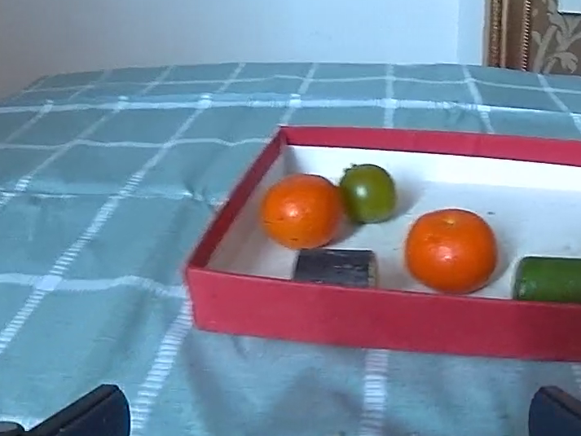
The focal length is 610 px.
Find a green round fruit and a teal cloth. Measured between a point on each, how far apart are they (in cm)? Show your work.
Green round fruit: at (367, 188), depth ≈ 34.2 cm
Teal cloth: at (4, 273), depth ≈ 31.7 cm
Difference in the image plane ≈ 21.6 cm
Depth difference = 34.2 − 31.7 = 2.5 cm
Straight-line distance = √(difference in the image plane² + depth difference²) = √(21.6² + 2.5²) = 21.7 cm
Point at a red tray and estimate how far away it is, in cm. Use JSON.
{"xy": [552, 192], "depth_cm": 38.9}
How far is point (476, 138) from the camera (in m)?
0.399
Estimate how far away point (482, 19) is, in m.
0.887
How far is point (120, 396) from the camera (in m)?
0.131
